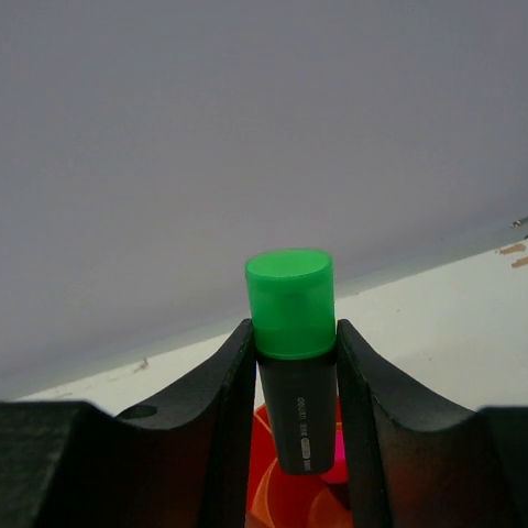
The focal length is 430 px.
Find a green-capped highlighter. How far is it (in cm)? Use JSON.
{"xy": [290, 281], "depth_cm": 12.5}
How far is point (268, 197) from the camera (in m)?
0.380
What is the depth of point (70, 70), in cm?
27.5
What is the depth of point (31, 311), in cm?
41.0
